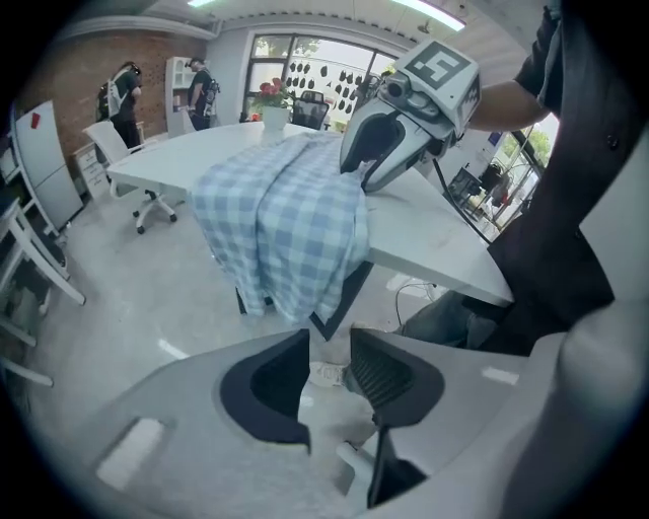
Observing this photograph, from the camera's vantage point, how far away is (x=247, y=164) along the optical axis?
148 mm

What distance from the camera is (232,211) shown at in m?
0.10

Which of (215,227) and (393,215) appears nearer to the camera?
(215,227)

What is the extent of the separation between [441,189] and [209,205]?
12.988 feet

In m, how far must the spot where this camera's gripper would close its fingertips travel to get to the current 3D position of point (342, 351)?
0.79

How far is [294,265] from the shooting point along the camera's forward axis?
4.46 inches

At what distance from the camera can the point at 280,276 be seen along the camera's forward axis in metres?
0.13

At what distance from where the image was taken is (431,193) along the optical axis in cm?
33.2

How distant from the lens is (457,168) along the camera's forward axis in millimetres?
2310

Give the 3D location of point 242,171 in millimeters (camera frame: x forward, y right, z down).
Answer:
(134, -86, -84)

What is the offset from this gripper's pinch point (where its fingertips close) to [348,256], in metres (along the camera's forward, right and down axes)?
(0.003, 0.008, -0.051)

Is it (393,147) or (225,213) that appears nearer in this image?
(225,213)

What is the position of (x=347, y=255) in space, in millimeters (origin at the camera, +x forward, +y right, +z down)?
(113, 15, 1)

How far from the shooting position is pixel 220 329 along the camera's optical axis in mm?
633

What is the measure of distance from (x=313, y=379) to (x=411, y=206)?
0.79 meters

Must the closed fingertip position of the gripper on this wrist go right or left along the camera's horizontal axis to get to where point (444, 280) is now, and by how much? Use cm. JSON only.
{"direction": "right", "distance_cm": 10.5}

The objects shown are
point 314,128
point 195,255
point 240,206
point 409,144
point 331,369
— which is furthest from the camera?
point 314,128

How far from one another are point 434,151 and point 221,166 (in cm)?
25.9

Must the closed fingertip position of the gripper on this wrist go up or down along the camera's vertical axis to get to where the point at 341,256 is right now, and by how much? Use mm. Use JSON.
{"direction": "up", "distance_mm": 51}

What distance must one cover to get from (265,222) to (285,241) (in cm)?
2.1

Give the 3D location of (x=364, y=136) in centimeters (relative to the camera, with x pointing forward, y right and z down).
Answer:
(16.4, 4.8, -15.1)

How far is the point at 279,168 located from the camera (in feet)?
0.50

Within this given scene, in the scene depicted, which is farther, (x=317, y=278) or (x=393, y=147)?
(x=393, y=147)

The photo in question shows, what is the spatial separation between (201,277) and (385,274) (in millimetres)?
1305

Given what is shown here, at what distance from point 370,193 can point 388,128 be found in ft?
0.31

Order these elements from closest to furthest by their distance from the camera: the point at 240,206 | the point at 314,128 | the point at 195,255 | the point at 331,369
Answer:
the point at 240,206 < the point at 331,369 < the point at 195,255 < the point at 314,128

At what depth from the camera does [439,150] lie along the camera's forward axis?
14.4 cm
